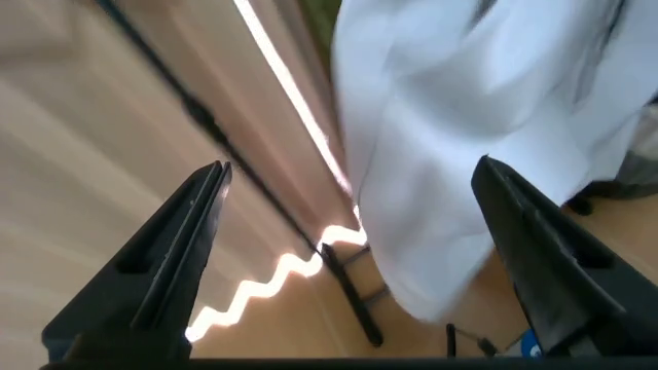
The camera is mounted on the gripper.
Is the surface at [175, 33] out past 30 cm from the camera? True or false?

true

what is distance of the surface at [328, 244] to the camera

124.9 cm

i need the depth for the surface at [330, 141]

88.6 cm

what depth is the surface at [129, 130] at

68.1 cm

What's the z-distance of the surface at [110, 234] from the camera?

82.5 cm

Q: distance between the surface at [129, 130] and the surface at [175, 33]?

21.5 cm

